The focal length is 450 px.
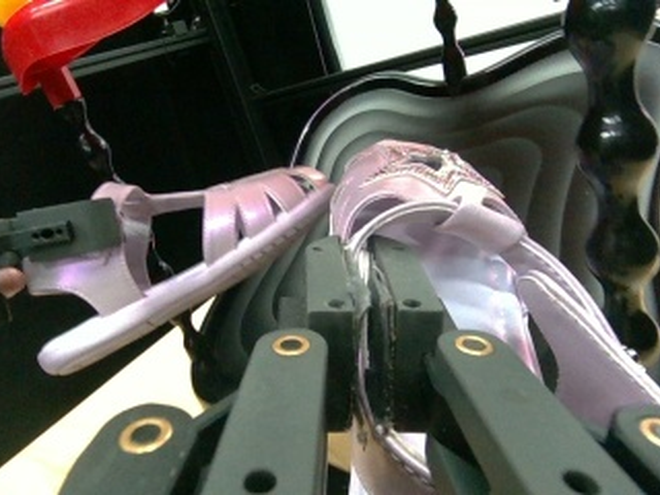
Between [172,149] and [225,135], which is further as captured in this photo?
[225,135]

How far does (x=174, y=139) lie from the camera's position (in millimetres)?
1293

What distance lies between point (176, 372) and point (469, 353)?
1.583 ft

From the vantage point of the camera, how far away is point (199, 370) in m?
0.298

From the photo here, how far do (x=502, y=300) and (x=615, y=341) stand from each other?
3.0 centimetres

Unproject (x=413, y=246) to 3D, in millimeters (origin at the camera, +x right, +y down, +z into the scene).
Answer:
(25, 0, 136)

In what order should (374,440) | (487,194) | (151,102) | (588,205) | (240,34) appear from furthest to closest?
(240,34) → (151,102) → (588,205) → (487,194) → (374,440)

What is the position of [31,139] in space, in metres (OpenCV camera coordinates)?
(-0.673, -0.245, 0.985)

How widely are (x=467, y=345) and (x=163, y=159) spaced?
1.321m

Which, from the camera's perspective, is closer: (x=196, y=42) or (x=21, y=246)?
(x=21, y=246)

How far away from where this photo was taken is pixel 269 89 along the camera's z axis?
4.643 ft

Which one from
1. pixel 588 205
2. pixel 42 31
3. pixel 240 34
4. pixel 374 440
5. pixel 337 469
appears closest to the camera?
pixel 374 440

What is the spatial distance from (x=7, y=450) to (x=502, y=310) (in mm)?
1260

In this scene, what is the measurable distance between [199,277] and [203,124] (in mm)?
1254

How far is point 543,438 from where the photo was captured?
0.174 feet

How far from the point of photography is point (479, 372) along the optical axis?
0.066 metres

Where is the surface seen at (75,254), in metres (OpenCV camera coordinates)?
(-0.118, 0.003, 0.203)

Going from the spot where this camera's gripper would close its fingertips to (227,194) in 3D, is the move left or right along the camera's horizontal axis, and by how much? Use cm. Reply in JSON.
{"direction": "left", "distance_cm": 5.7}

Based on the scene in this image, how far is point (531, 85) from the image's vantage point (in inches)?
11.75

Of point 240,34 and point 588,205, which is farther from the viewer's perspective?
point 240,34

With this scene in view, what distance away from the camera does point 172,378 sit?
487 millimetres

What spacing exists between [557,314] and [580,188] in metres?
0.156

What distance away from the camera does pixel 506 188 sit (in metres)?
0.267

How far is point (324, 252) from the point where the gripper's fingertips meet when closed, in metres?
0.009

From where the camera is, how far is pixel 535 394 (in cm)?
6.0

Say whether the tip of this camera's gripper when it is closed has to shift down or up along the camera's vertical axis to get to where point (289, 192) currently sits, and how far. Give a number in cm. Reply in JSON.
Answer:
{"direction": "up", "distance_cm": 3.4}

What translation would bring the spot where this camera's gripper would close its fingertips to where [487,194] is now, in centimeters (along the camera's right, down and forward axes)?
(3.8, -2.1, 1.1)
